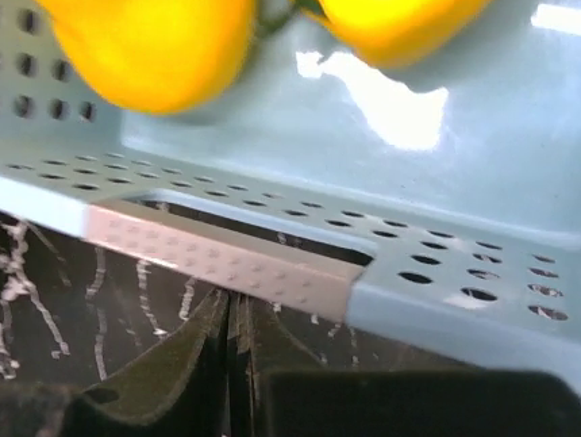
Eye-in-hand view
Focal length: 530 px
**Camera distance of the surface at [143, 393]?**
Along the camera's viewing axis, the surface at [143, 393] is 0.072 m out.

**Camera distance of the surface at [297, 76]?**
Along the camera's viewing axis, the surface at [297, 76] is 0.204 m out.

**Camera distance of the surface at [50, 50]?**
Along the camera's viewing axis, the surface at [50, 50] is 0.190 m out.

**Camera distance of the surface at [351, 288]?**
Along the camera's viewing axis, the surface at [351, 288] is 0.124 m out.

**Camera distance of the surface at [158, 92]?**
Along the camera's viewing axis, the surface at [158, 92] is 0.174 m out.

